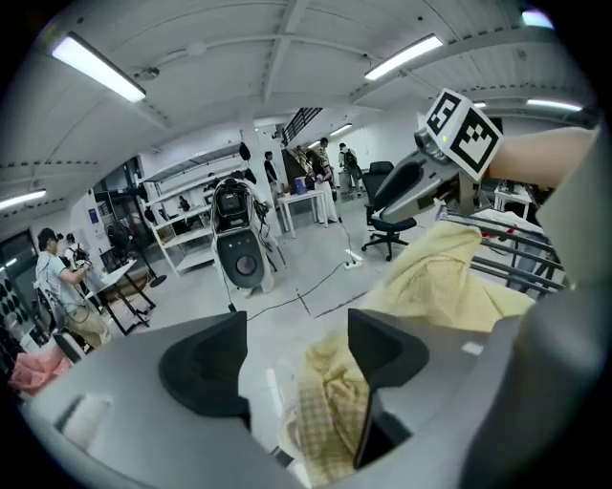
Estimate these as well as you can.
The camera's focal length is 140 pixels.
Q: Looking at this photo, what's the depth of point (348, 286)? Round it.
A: Estimated at 138 cm.
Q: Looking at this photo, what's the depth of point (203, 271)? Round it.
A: Estimated at 228 cm.
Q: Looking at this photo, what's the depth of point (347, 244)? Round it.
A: Estimated at 212 cm.
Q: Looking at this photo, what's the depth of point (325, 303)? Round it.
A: Estimated at 125 cm.
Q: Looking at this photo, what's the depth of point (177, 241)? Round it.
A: Estimated at 209 cm.
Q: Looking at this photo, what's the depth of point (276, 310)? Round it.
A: Estimated at 129 cm.
